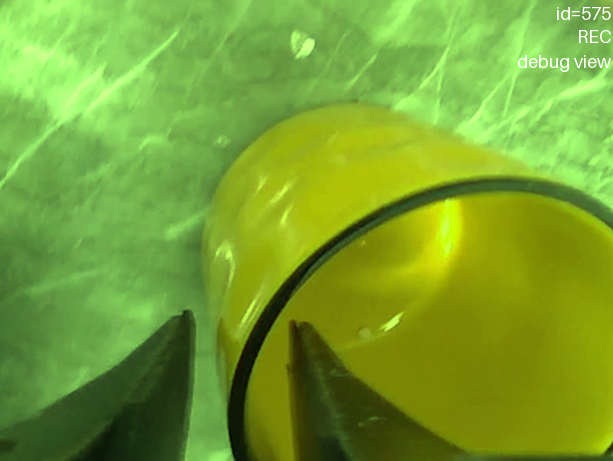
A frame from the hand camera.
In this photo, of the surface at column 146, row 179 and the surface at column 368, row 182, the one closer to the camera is the surface at column 368, row 182.
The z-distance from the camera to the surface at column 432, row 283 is 19.2 cm.
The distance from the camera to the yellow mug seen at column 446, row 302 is 18.6 cm.
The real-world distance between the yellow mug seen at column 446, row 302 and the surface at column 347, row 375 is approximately 8.7 cm.
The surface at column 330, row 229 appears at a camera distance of 10.8 cm.
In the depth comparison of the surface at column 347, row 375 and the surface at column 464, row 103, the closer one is the surface at column 347, row 375.
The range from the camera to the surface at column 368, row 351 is 18.8 cm.
